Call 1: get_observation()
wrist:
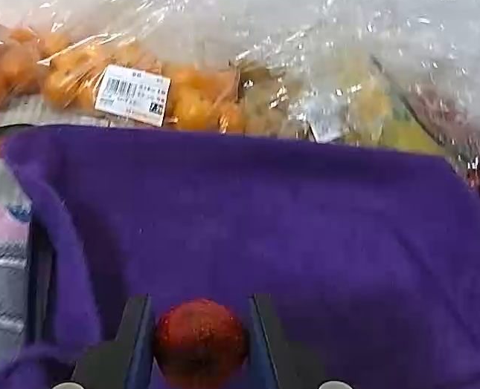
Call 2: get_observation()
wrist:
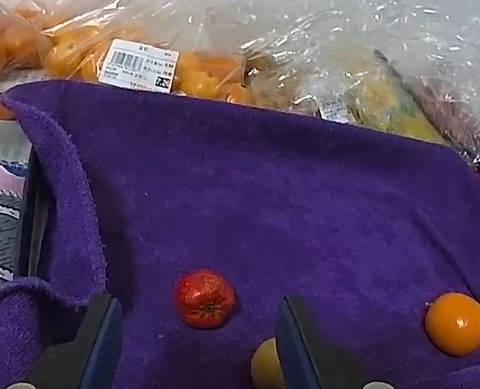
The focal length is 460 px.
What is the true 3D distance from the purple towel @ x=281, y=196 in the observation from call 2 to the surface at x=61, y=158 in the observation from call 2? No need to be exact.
15 cm

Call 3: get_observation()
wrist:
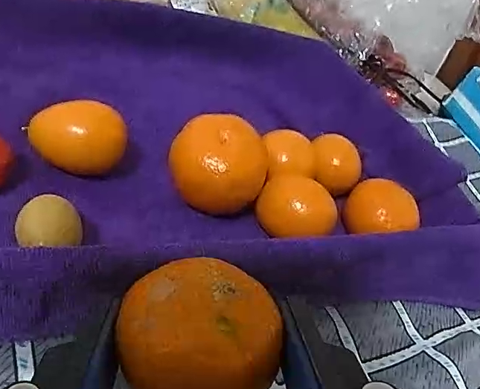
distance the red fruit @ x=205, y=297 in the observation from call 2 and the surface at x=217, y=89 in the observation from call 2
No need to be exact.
19 cm

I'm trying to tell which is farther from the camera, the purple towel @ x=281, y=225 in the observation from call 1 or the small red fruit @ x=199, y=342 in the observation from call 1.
The purple towel

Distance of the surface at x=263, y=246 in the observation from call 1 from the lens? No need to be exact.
29 cm

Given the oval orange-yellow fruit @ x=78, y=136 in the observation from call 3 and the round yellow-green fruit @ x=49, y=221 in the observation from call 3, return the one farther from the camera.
The oval orange-yellow fruit

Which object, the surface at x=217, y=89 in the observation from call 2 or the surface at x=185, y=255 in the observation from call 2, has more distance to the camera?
The surface at x=217, y=89 in the observation from call 2

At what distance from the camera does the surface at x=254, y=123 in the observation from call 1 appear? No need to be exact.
36 cm

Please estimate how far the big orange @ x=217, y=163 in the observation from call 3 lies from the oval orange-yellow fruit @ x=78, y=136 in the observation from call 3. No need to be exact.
6 cm

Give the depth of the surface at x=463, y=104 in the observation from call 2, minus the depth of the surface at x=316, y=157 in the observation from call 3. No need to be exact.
16 cm

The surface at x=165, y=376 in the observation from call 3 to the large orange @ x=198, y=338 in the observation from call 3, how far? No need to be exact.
1 cm

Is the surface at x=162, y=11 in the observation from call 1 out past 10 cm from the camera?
Yes

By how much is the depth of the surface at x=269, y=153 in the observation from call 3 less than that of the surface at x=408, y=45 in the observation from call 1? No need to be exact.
15 cm

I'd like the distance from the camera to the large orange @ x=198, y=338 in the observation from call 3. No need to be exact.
9 cm

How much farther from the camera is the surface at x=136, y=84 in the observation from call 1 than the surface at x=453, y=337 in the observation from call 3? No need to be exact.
13 cm

